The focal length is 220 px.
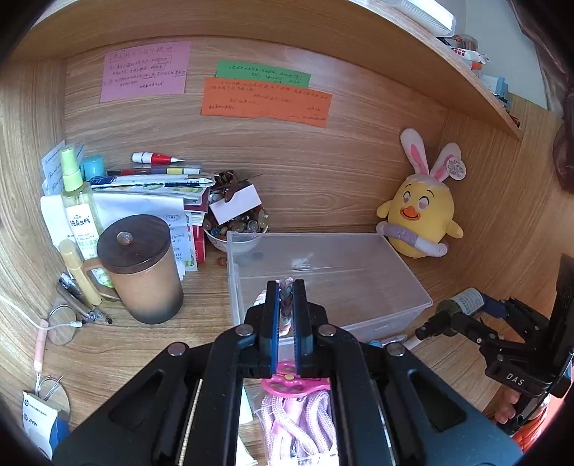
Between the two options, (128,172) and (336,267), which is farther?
(336,267)

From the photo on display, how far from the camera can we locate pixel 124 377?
0.521 feet

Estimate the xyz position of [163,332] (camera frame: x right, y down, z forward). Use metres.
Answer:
(-0.155, 0.126, 0.225)

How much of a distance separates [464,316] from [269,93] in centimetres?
37.8

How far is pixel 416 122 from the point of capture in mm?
382

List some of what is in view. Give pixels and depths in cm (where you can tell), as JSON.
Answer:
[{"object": "clear plastic box", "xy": [359, 287]}, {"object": "lidded mug", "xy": [142, 265], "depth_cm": 17.2}]

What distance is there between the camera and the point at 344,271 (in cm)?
37.5

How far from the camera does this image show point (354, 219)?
50.4 cm

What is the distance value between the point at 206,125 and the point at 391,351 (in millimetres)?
351

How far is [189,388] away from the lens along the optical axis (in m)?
0.055

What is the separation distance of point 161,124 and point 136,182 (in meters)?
0.118

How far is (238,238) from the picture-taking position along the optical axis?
0.298m

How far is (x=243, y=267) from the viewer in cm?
33.6

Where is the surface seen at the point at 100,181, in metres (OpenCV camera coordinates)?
(-0.240, -0.066, 0.203)

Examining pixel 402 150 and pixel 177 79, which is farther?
pixel 402 150

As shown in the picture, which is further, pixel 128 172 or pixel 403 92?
pixel 403 92

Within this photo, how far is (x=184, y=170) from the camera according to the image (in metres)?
0.278

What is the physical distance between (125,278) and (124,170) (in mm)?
182
